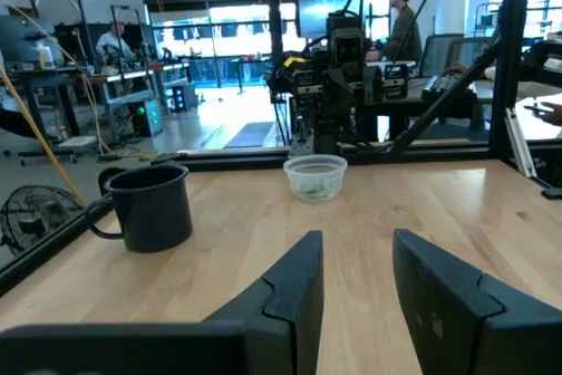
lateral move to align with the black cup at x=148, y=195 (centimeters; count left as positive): 22
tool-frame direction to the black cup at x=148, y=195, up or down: down
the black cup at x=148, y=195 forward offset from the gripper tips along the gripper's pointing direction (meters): 0.31
